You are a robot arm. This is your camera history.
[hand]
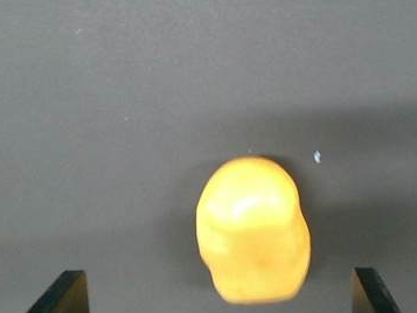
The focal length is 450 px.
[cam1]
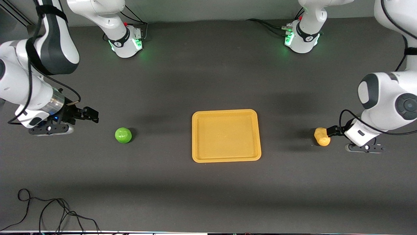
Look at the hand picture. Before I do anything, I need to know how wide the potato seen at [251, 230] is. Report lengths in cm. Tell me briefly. Looks like 5.7cm.
